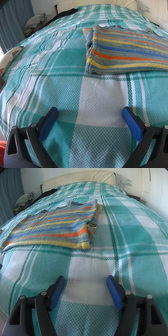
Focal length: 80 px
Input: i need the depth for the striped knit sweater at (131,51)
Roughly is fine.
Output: 141 mm
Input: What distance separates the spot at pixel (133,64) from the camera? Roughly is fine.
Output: 118 mm
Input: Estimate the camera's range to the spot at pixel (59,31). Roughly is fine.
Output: 309 mm
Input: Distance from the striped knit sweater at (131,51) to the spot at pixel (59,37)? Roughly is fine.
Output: 255 mm
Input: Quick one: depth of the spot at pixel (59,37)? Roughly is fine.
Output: 262 mm
